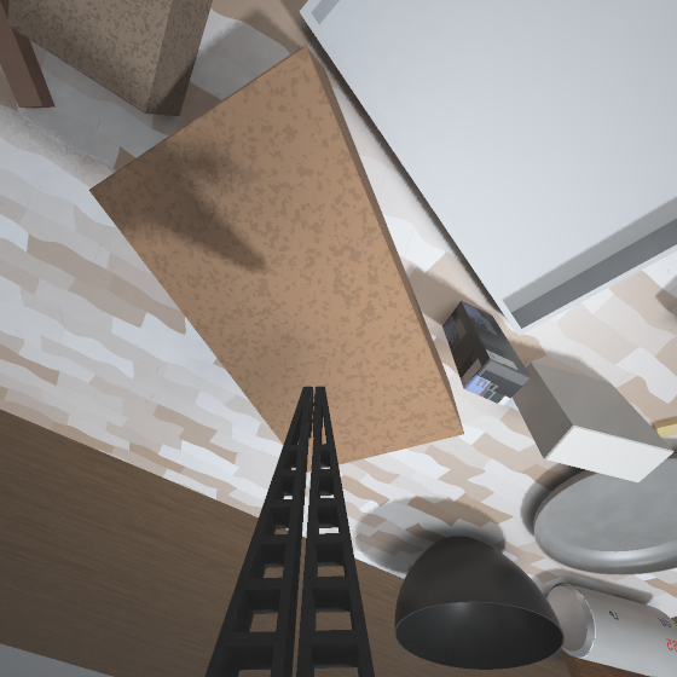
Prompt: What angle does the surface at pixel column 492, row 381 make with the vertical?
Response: Around 90°.

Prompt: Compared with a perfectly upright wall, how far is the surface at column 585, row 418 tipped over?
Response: Around 0°.

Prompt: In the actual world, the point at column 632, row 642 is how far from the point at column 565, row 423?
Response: Around 35.0 cm.

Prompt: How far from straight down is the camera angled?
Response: Around 32°.

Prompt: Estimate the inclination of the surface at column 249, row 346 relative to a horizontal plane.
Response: Around 0°.

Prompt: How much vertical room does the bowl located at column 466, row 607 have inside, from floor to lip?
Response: Around 7.3 cm.

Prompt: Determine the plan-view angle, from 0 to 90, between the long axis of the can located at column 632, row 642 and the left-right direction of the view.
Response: Around 17°.

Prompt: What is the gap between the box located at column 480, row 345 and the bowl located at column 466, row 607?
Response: Around 20.9 cm.

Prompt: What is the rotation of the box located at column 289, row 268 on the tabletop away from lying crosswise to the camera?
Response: Around 64°.

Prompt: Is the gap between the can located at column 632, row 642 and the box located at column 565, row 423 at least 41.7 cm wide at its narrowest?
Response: No.

